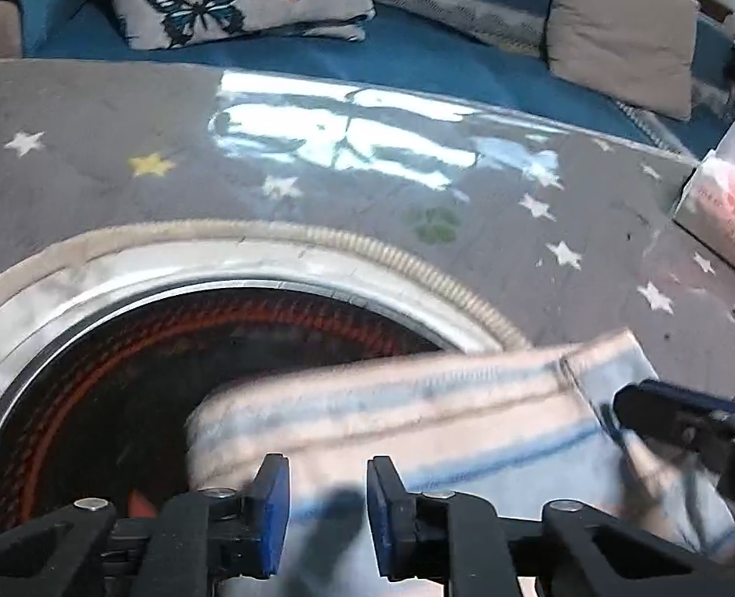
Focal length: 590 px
From the lens, the surface at column 410, row 554 is about 9.7 cm away.
Between the surface at column 580, row 103 and the surface at column 500, row 218, the one closer to the camera is the surface at column 500, row 218.
The surface at column 549, row 103 appears at a camera distance of 147.4 cm.
From the lens, the surface at column 671, row 37 is about 164.0 cm away.
From the lens, the surface at column 220, row 238 is about 27.6 cm away.
